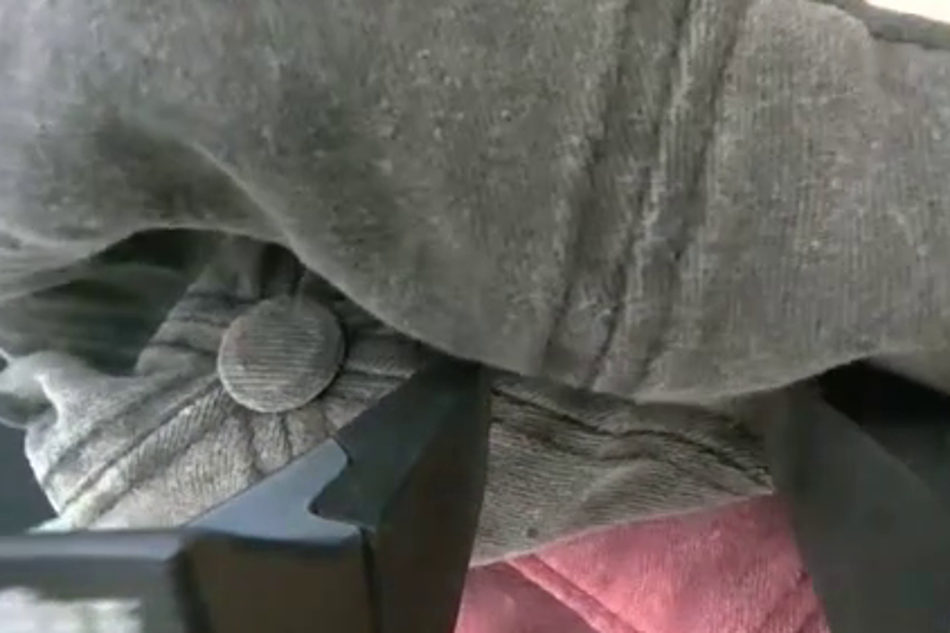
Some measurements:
If this camera image were flipped horizontally once, which side of the top button at pixel [282, 352] would the red cap at pixel [640, 607] be on: right or left?
Answer: left
Which direction, left or right, in the camera's frame, would you tell someone to slide the gripper so it sits level with the top button at pixel [282, 352] side to side?
Answer: left
